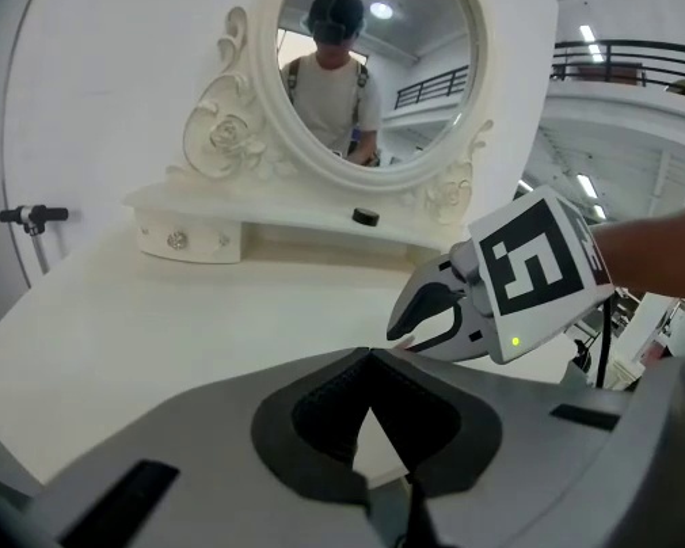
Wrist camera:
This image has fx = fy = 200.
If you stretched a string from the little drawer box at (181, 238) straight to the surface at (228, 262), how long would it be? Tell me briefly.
Close to 7.9 centimetres.
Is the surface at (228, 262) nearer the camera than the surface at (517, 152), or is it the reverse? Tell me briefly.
The surface at (228, 262) is nearer.
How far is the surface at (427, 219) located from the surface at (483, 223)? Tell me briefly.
~40.8 centimetres
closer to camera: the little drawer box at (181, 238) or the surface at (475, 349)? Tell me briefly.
The closer one is the surface at (475, 349).
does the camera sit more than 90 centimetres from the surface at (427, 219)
No
